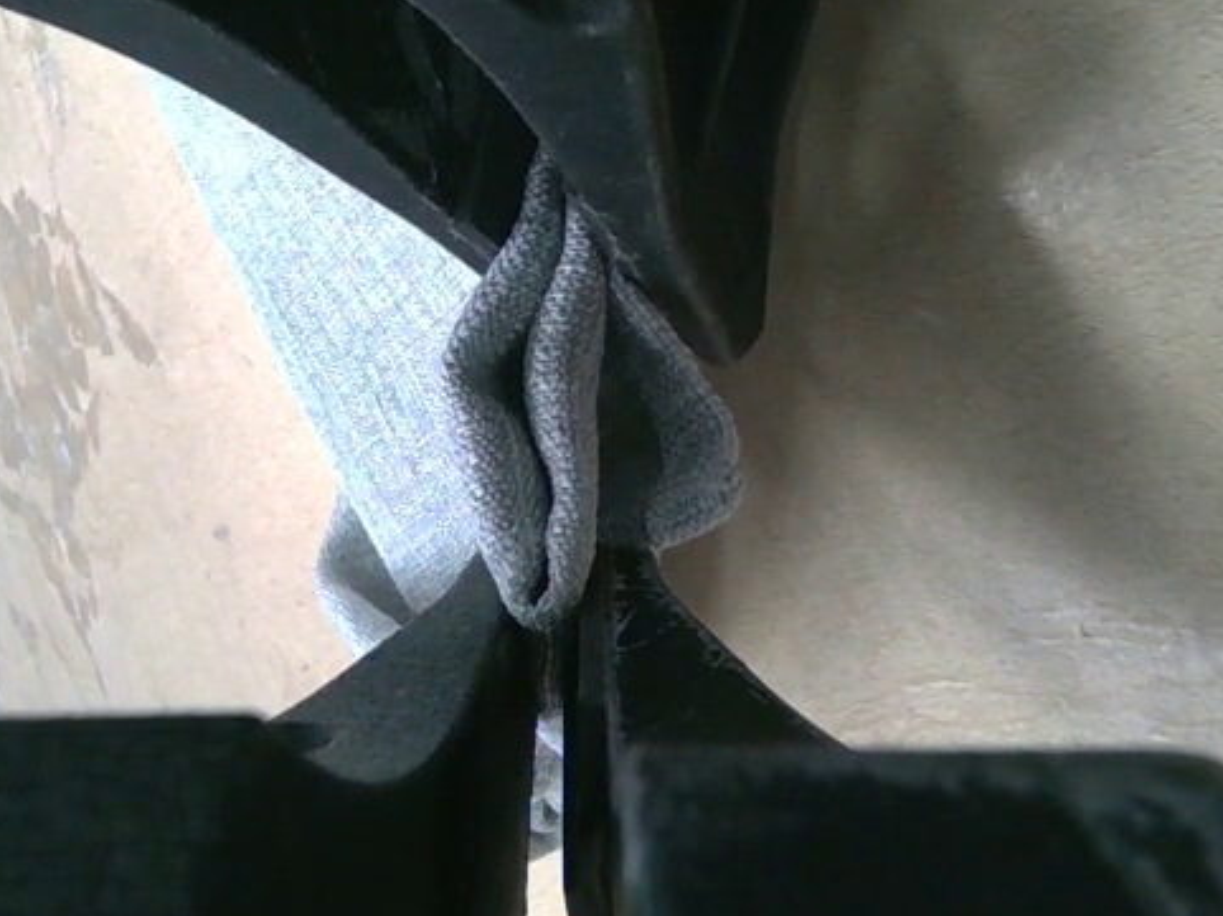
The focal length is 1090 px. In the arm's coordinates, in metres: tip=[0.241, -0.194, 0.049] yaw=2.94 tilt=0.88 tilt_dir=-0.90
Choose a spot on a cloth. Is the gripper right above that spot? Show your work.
Cloth: pixel (523, 425)
Spot straight below the gripper: (746, 447)
Error right in the picture: about 0.020 m (measured in the arm's xy plane; from this camera angle, the point appears left of the landing spot)
Error up in the picture: about 0.029 m
Picture right, in the arm's axes = (cos(yaw), sin(yaw)) = (cos(2.94), sin(2.94)) = (-0.980, 0.200)
Picture up, in the arm's axes = (-sin(yaw), cos(yaw)) = (-0.200, -0.980)
Move = error right * picture right + error up * picture up = 0.020 * (-0.980, 0.200) + 0.029 * (-0.200, -0.980) = (-0.025, -0.024) m
New position = tip + move = (0.241, -0.194) + (-0.025, -0.024) = (0.216, -0.218) m
Length of the move = sqrt((-0.025)^2 + (-0.024)^2) = 0.035 m
Lined up (within 0.02 m)? 0.035 >= 0.02, so no
